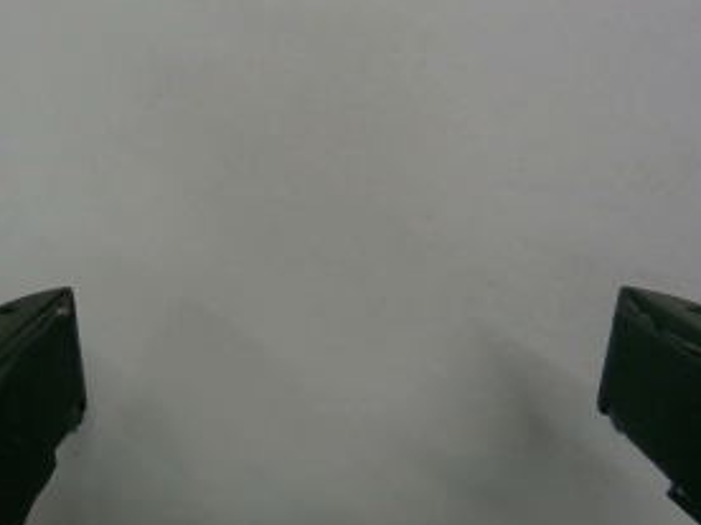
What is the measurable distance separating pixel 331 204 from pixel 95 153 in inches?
2.21

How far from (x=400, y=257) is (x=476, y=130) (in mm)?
39

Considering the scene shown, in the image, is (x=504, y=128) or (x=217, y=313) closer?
(x=217, y=313)

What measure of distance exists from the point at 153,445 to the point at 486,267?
0.270ft

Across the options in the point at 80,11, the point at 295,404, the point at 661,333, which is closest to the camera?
the point at 661,333

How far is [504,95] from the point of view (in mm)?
144

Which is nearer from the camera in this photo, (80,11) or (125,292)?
(125,292)

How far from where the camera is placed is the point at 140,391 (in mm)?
109

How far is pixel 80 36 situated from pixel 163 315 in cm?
7.6

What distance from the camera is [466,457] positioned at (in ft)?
0.383

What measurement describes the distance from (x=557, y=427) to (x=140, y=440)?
8.8cm

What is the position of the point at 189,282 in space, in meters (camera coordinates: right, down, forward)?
(-0.035, 0.004, 0.117)

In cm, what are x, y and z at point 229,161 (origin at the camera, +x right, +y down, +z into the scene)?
(-2.8, -2.4, 12.7)

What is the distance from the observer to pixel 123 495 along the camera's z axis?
0.103 metres

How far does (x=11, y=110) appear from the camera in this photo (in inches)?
4.86

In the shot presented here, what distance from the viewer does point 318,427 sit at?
0.370 ft

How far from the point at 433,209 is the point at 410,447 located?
54 mm

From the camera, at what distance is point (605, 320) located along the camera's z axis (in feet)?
0.435

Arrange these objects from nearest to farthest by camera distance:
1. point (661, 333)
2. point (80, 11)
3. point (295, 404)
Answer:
point (661, 333) < point (295, 404) < point (80, 11)

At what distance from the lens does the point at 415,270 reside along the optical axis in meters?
0.126

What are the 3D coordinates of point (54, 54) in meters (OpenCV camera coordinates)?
(-0.073, -0.051, 0.130)

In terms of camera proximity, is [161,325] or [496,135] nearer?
[161,325]

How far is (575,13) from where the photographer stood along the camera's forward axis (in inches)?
6.13
